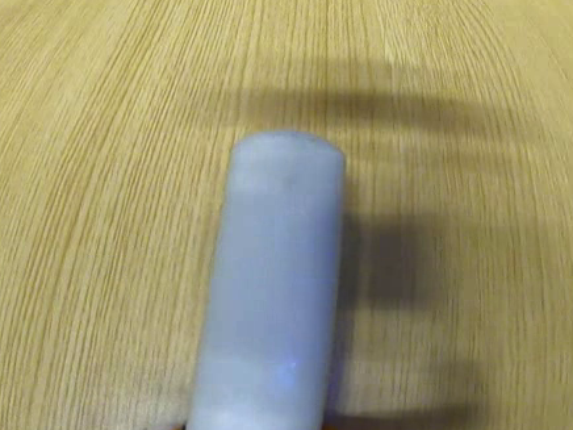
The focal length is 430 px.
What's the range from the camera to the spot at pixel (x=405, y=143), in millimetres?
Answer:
198
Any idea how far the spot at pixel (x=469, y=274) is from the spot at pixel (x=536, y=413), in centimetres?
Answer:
7.8
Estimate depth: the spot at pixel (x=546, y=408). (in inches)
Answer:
5.5
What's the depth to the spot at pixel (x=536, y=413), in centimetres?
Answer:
13.9
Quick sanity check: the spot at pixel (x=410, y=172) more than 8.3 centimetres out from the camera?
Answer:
yes
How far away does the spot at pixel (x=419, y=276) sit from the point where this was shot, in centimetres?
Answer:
16.7
